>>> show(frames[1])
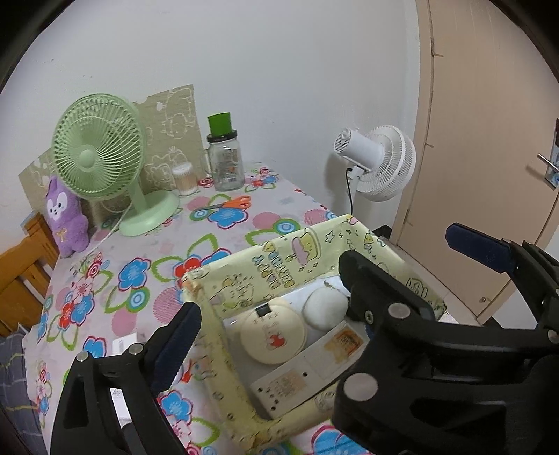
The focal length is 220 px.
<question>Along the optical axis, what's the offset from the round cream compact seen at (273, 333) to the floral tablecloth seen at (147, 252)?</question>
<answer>13.6 cm</answer>
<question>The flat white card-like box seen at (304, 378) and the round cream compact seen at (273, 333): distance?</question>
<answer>6.5 cm</answer>
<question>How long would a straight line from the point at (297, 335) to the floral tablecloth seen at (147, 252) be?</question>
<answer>32.3 cm</answer>
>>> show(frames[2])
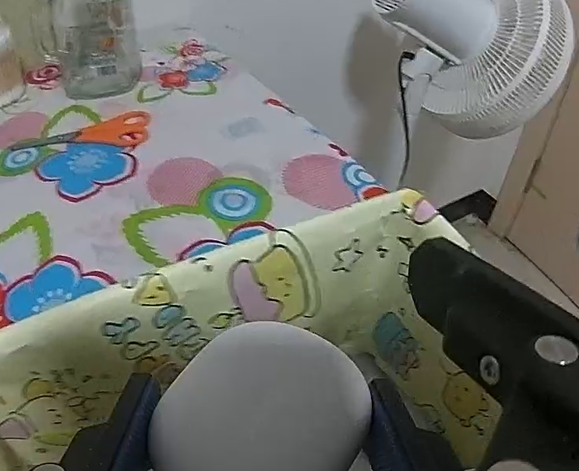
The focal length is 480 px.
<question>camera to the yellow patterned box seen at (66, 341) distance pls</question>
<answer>13.4 cm</answer>
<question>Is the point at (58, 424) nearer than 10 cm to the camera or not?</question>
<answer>no</answer>
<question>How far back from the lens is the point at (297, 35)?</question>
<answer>66.6 cm</answer>
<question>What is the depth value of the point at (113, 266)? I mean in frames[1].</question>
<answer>33.6 cm</answer>
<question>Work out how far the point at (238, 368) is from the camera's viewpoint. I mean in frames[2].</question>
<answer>10.6 cm</answer>
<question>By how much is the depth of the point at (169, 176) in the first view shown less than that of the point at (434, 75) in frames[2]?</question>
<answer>11.6 cm</answer>
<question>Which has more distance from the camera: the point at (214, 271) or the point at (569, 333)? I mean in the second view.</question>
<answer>the point at (214, 271)</answer>
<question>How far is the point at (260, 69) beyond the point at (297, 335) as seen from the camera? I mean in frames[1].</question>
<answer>24.2 cm</answer>
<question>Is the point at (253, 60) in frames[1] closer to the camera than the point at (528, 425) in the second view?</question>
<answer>no</answer>
